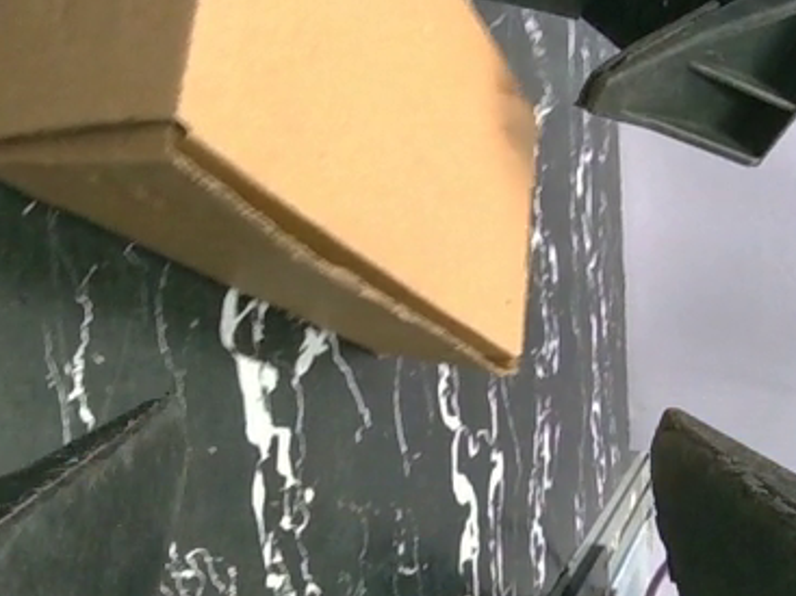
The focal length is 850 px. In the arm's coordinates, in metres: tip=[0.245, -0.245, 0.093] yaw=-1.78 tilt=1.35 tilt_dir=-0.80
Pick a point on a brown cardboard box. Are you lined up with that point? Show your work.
Brown cardboard box: pixel (237, 63)
Where the gripper would land, going straight down: (75, 415)
Offset right in the picture: about -0.018 m (measured parallel to the ground, though from here the point appears right of the landing spot)
Offset up in the picture: about 0.063 m
Picture right, in the arm's axes = (cos(yaw), sin(yaw)) = (cos(-1.78), sin(-1.78)) = (-0.208, -0.978)
Picture up, in the arm's axes = (-sin(yaw), cos(yaw)) = (0.978, -0.208)
Move = offset right * picture right + offset up * picture up = -0.018 * (-0.208, -0.978) + 0.063 * (0.978, -0.208) = (0.065, 0.004) m
Target = tip + move = (0.245, -0.245) + (0.065, 0.004) = (0.310, -0.241) m
Distance to move = sqrt(0.065^2 + 0.004^2) = 0.065 m
Lined up (within 0.02 m)? 0.065 >= 0.02, so no
